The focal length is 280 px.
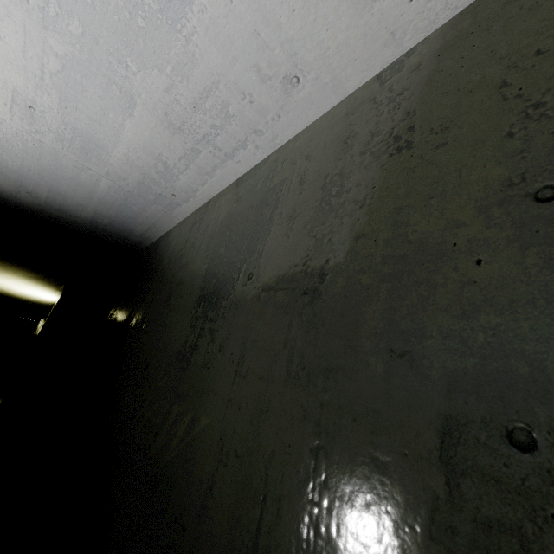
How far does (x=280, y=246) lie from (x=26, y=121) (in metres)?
2.22

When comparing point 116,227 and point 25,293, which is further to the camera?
point 25,293

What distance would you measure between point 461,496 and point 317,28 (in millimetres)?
1603

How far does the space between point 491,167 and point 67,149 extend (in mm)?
2768

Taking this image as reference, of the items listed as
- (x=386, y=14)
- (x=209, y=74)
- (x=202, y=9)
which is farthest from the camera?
(x=209, y=74)

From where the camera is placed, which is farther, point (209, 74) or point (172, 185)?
point (172, 185)

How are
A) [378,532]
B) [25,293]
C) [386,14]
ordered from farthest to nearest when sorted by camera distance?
[25,293] > [386,14] > [378,532]

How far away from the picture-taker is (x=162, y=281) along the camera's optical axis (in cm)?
242

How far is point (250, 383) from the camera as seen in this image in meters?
1.02

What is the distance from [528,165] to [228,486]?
121cm

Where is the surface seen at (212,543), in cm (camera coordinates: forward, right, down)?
(85, -20, 82)

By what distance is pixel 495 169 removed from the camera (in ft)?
2.25

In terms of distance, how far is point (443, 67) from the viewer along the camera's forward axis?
96 centimetres

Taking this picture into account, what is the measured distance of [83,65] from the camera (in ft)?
5.04

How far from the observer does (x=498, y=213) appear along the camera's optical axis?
639 millimetres

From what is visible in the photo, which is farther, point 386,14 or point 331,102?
point 331,102

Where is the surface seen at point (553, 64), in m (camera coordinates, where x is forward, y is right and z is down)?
(0.69, 0.69, -0.53)

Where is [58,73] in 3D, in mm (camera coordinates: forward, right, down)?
(1610, -1271, -1185)

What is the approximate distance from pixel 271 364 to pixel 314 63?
1.36 m

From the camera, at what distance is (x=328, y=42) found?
47.7 inches

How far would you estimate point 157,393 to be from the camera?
1564 mm

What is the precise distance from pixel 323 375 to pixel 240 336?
0.49 m

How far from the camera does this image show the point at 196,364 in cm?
138
